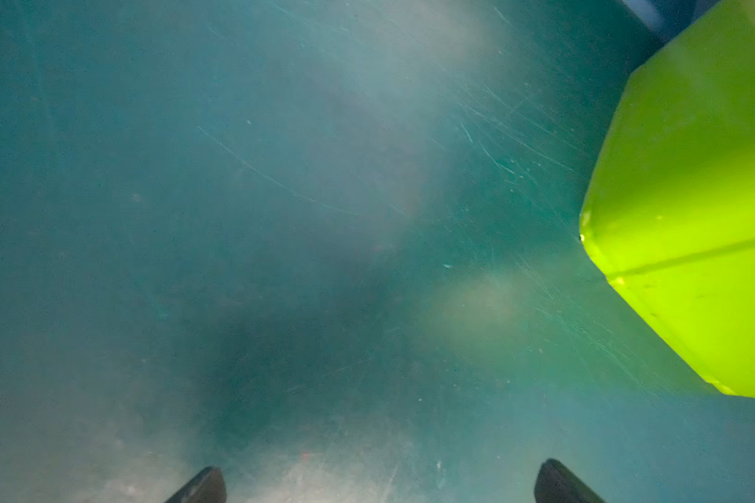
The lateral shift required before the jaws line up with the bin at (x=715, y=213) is 0.18 m right.
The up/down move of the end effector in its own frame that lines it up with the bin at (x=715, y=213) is 0.05 m up.
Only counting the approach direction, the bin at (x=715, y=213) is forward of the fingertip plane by 0.10 m.
